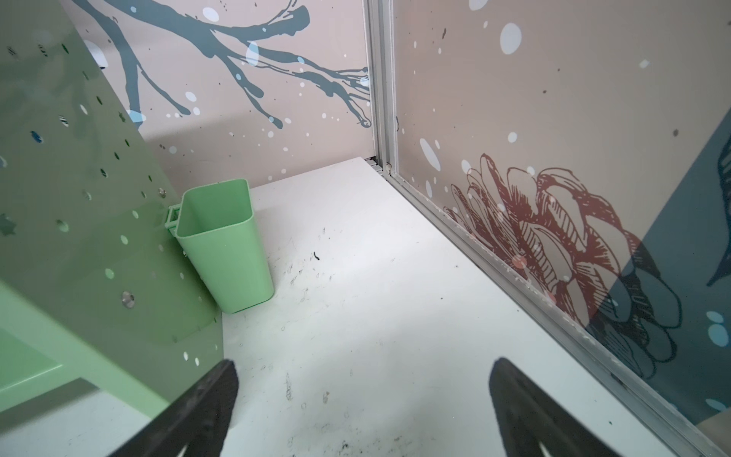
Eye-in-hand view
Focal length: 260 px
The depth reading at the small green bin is 28.1 centimeters.
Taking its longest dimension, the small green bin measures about 12.5 centimeters.
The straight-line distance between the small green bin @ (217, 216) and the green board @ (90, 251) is 16.1 centimeters.
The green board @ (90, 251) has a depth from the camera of 12.5 centimeters.
